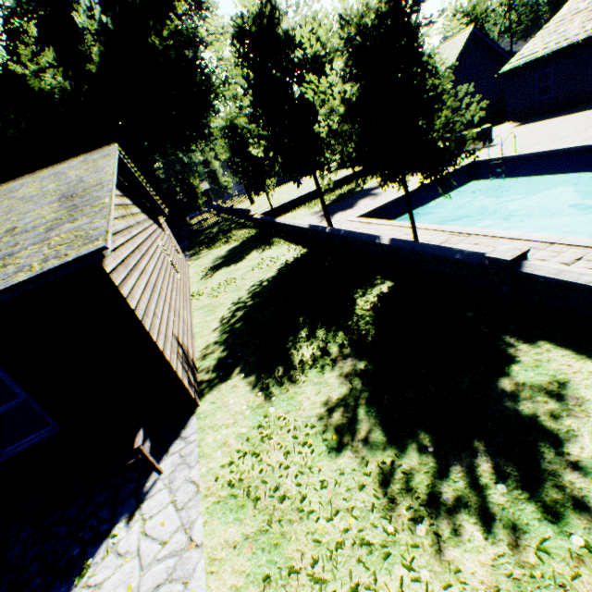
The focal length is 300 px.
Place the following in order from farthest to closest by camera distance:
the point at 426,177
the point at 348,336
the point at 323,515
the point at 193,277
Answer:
1. the point at 193,277
2. the point at 426,177
3. the point at 348,336
4. the point at 323,515

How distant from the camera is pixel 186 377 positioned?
6.00 metres

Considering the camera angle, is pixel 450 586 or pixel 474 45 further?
pixel 474 45

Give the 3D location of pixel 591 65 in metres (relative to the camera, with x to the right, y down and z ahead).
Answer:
(17.18, -13.41, 17.20)

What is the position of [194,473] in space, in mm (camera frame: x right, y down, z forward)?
(-1559, 2726, 4555)

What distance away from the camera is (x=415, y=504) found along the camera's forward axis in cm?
314

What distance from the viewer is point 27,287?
10.4 ft

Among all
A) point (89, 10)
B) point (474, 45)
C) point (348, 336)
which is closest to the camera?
point (348, 336)

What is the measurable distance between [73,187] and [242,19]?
8.78 metres

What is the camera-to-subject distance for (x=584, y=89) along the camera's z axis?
18.0 m

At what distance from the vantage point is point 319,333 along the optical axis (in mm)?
6688

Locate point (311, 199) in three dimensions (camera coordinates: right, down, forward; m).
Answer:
(1.24, -7.83, 23.98)

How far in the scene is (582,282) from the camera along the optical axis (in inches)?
157

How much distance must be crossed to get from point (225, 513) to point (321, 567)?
144cm

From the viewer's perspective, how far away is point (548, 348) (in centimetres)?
420

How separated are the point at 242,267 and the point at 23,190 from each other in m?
8.15

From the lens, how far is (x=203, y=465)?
4621mm

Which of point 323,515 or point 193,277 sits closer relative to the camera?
point 323,515

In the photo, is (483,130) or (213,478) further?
(483,130)

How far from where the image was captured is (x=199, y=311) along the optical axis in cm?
1091

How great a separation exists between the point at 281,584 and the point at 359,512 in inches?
40.2

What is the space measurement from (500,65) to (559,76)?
13.5m

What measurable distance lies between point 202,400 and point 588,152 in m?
16.1
